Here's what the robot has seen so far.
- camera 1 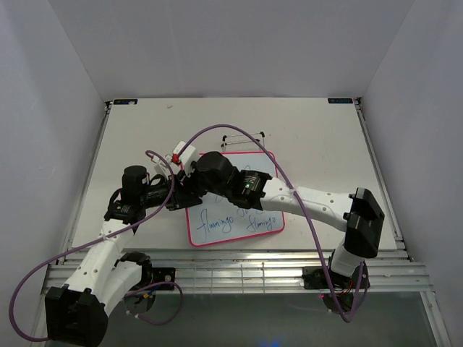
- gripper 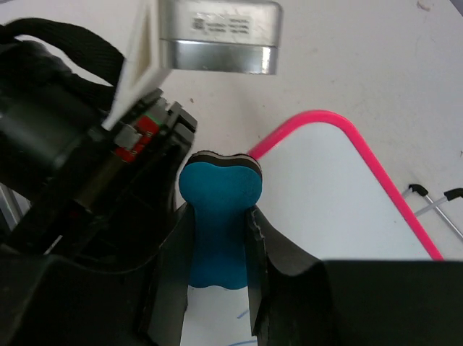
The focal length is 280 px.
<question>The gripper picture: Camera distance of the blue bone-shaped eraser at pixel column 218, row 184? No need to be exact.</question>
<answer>Approximately 13cm.</answer>
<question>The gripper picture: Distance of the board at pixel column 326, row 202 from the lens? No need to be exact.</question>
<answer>Approximately 16cm.</answer>
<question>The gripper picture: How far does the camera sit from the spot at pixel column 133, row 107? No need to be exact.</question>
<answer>Approximately 11cm.</answer>
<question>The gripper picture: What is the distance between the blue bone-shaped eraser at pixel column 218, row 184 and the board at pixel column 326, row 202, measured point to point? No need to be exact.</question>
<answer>Approximately 7cm.</answer>
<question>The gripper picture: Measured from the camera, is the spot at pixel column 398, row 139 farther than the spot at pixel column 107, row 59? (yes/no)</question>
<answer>Yes.</answer>
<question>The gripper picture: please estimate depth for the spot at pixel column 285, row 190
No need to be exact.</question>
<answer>Approximately 16cm.</answer>
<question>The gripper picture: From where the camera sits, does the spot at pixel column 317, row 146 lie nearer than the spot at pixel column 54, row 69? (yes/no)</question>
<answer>No.</answer>
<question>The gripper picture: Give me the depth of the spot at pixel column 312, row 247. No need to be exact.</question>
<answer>Approximately 17cm.</answer>
